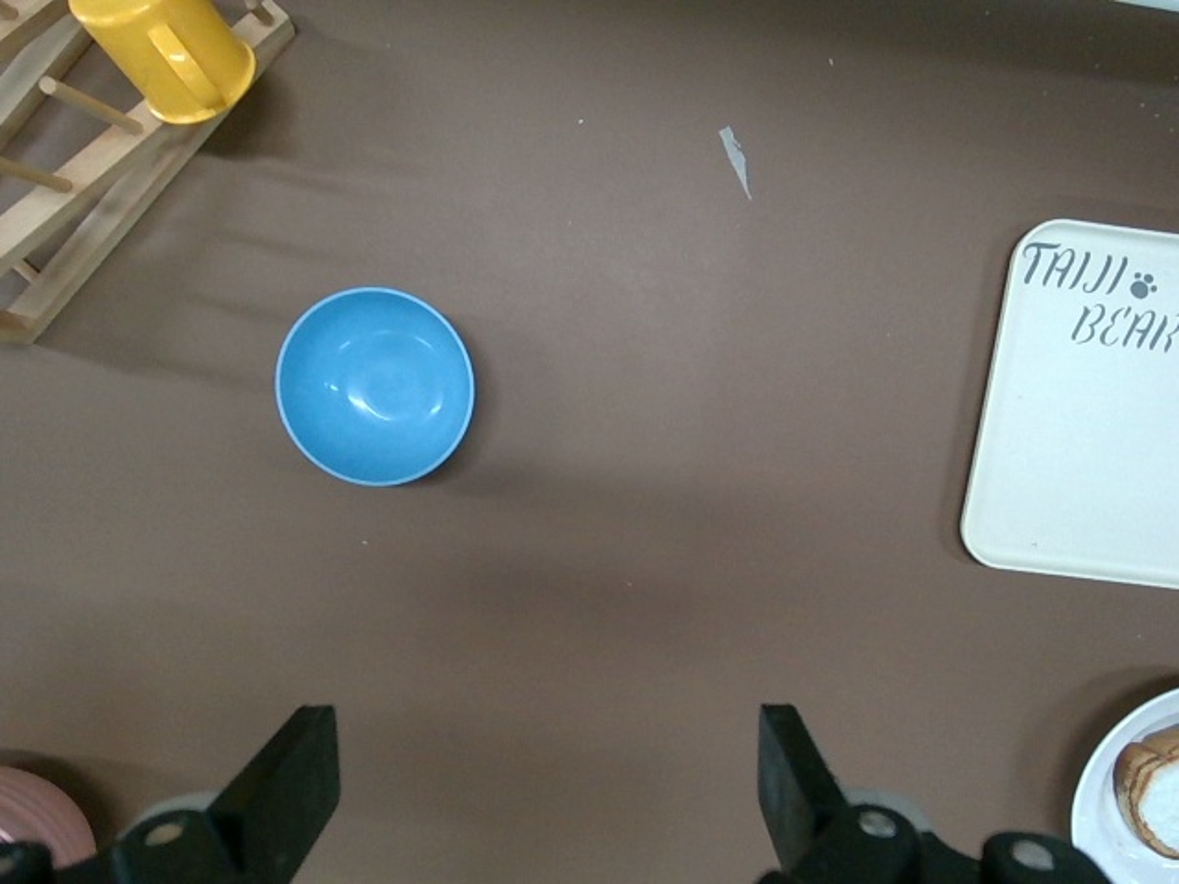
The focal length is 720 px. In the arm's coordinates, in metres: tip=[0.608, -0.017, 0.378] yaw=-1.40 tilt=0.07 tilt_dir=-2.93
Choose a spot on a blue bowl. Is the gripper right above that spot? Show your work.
Blue bowl: at (373, 387)
Going straight down, the gripper lands at: (581, 452)
Error right in the image ≈ -0.151 m
Error up in the image ≈ 0.052 m
Image right, in the arm's axes = (cos(yaw), sin(yaw)) = (cos(-1.40), sin(-1.40)) = (0.170, -0.985)
Image up, in the arm's axes = (-sin(yaw), cos(yaw)) = (0.985, 0.170)
Move = error right * image right + error up * image up = -0.151 * (0.170, -0.985) + 0.052 * (0.985, 0.170) = (0.026, 0.158) m
New position = tip + move = (0.608, -0.017) + (0.026, 0.158) = (0.634, 0.141) m
Distance to move = sqrt(0.026^2 + 0.158^2) = 0.160 m
Lined up (within 0.02 m)? 0.160 >= 0.02, so no
